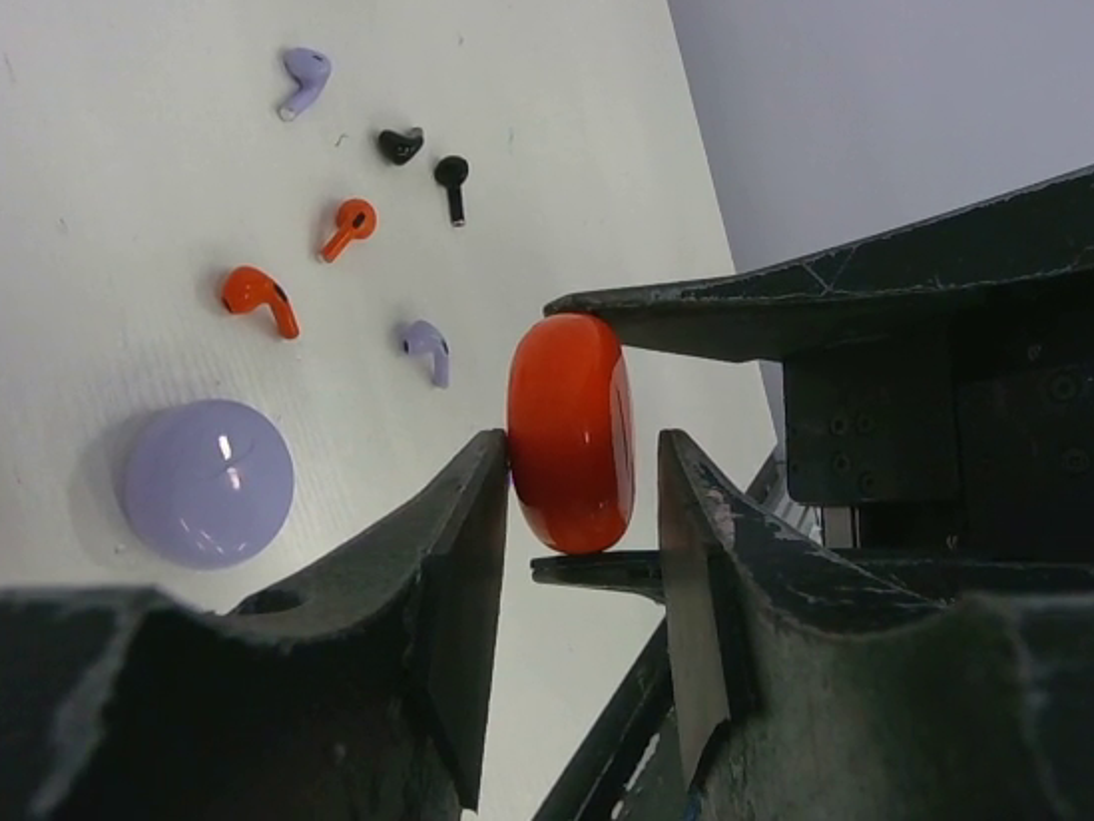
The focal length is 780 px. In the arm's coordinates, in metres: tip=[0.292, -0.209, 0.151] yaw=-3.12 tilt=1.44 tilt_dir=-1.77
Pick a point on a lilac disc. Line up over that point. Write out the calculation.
Lilac disc: at (210, 481)
Spot straight below the gripper: (579, 441)
Error right in the image ≈ 0.005 m (measured in the arm's xy plane; from this camera angle, the point appears left of the landing spot)
Error up in the image ≈ 0.012 m (measured in the arm's xy plane; from this camera angle, the point appears below the landing spot)
Image right, in the arm's axes = (cos(yaw), sin(yaw)) = (cos(-3.12), sin(-3.12)) = (-1.000, -0.022)
Image up, in the arm's axes = (-sin(yaw), cos(yaw)) = (0.022, -1.000)
Move = error right × image right + error up × image up = 0.005 × (-1.000, -0.022) + 0.012 × (0.022, -1.000) = (-0.005, -0.012) m
Goal = tip + move = (0.292, -0.209) + (-0.005, -0.012) = (0.287, -0.221) m
Distance to move = √((-0.005)² + (-0.012)²) = 0.013 m
Lined up before moving (within 0.02 m)? 0.013 < 0.02, so yes
